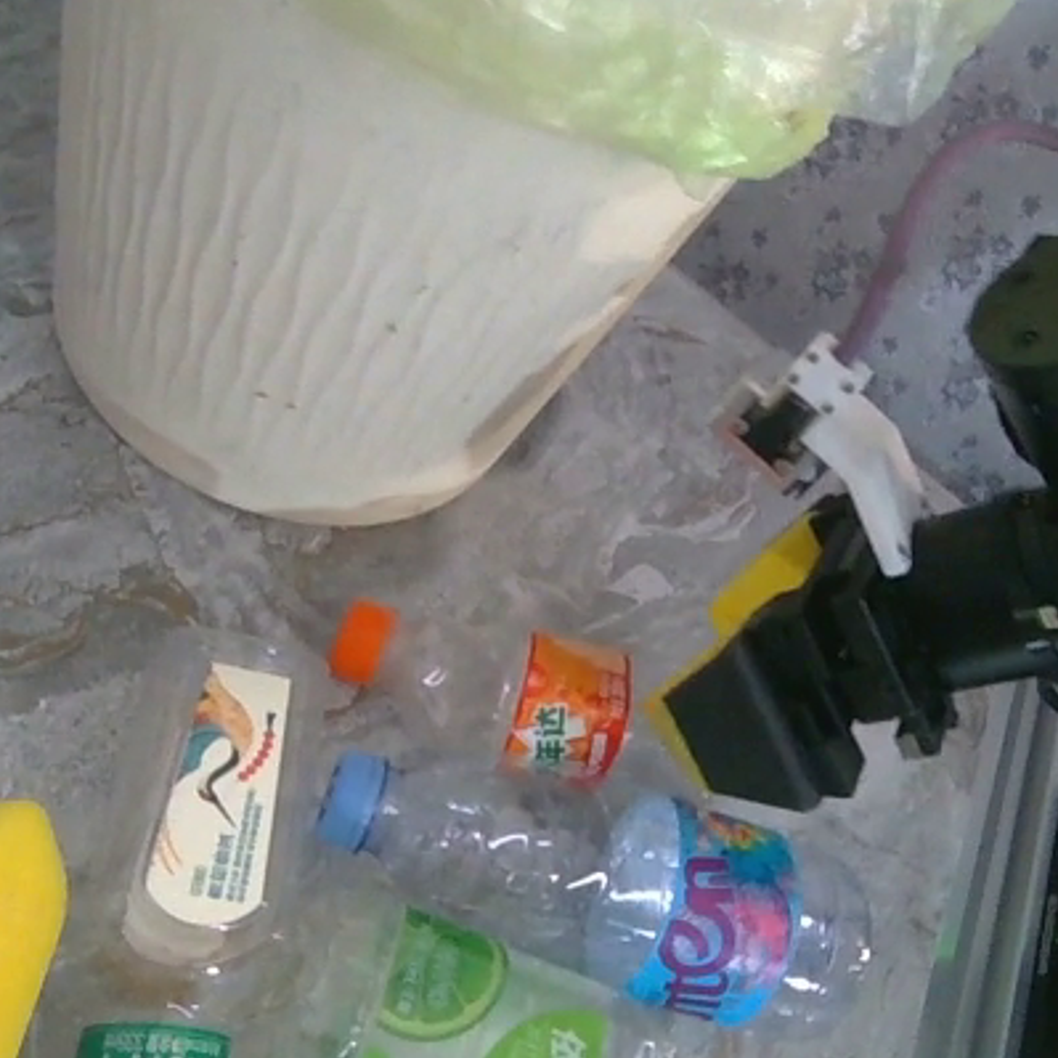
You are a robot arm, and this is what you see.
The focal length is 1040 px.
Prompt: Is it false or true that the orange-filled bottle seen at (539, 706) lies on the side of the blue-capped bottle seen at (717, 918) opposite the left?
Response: false

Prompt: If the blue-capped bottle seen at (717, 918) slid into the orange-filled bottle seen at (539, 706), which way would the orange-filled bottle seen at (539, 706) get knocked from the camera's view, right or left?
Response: left

